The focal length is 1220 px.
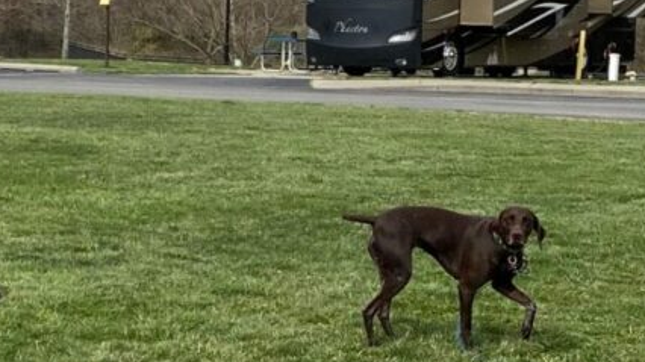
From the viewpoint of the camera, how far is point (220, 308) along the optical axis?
5.97m

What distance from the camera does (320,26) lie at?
1044 inches

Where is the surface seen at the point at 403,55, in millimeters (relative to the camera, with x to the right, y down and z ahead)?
(1727, -2683, 25947)

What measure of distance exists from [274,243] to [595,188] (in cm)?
360

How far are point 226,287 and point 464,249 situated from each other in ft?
5.76

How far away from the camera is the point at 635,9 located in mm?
32869

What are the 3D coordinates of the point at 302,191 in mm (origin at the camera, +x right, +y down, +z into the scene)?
(-162, 84, 9866)

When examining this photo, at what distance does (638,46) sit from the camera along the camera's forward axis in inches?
1767

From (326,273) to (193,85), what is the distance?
17.8m

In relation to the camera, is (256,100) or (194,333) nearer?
(194,333)

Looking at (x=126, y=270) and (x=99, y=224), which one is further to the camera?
(x=99, y=224)

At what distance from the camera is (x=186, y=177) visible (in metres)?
10.5

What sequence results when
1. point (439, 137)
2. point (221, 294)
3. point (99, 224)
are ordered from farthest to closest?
point (439, 137), point (99, 224), point (221, 294)

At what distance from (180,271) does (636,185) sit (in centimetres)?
508

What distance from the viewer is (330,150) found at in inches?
498

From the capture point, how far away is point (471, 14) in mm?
27408

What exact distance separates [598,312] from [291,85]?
20.0 meters

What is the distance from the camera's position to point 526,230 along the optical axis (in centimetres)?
482

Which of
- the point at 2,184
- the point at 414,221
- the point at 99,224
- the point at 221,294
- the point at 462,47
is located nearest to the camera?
the point at 414,221

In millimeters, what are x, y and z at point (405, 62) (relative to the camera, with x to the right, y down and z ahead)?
(1769, -2535, 26090)

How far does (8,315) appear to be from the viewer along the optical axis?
5676mm

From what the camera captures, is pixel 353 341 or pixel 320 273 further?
pixel 320 273

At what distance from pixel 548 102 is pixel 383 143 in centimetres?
897
